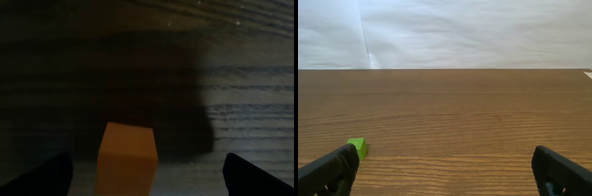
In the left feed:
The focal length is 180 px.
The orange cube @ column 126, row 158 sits 2.3 cm from the gripper's fingertips.
